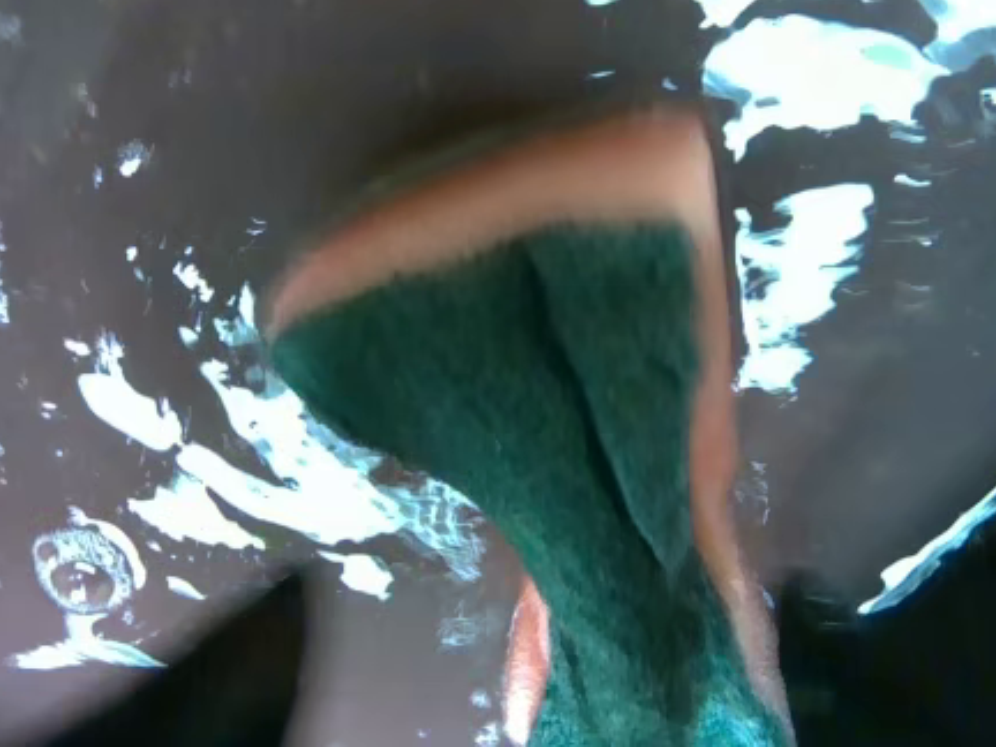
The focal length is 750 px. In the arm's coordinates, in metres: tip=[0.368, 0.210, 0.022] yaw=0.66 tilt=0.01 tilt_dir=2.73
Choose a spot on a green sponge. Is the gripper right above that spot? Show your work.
Green sponge: at (542, 448)
Where the gripper would land: (534, 599)
Gap right in the picture ~ 0.001 m
Gap up in the picture ~ 0.022 m
Picture right, in the arm's axes = (cos(yaw), sin(yaw)) = (cos(0.66), sin(0.66)) = (0.790, 0.613)
Picture up, in the arm's axes = (-sin(yaw), cos(yaw)) = (-0.613, 0.790)
Move = gap right * picture right + gap up * picture up = 0.001 * (0.790, 0.613) + 0.022 * (-0.613, 0.790) = (-0.013, 0.018) m
Goal = tip + move = (0.368, 0.210) + (-0.013, 0.018) = (0.355, 0.228) m
Length of the move = sqrt((-0.013)**2 + 0.018**2) = 0.022 m
Lined up (within 0.02 m)? 0.022 >= 0.02, so no
